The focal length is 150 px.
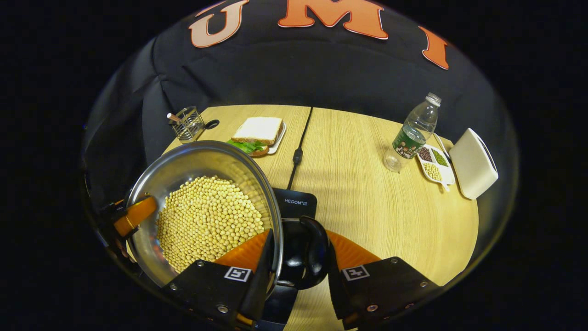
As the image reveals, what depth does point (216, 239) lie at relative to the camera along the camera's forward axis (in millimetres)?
161

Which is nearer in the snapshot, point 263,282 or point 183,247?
point 263,282

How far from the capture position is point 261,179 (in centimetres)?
14.1

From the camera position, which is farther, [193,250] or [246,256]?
[193,250]

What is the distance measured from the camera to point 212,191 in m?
0.202

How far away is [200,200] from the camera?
0.640 feet

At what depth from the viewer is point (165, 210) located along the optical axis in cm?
18.4

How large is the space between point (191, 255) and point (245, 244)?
120 mm

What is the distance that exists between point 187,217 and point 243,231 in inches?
3.84

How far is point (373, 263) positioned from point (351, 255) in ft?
0.069

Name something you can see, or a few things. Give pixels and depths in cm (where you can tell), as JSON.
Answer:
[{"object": "black cable", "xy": [298, 151]}, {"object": "black induction cooktop", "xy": [296, 202]}, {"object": "wire holder", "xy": [187, 124]}, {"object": "steel pot", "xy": [193, 161], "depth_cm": 19.0}, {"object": "wooden table", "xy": [368, 207]}, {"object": "white box", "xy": [473, 163]}]

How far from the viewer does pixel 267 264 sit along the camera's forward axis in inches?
3.56

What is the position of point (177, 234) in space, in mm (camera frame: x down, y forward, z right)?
(93, 164, -170)

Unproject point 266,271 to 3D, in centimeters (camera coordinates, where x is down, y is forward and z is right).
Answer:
(7.2, 8.6, -1.7)

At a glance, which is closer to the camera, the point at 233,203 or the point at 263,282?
the point at 263,282

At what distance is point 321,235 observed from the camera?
4.48 inches

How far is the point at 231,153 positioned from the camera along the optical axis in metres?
0.165

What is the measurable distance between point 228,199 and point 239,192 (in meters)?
0.019
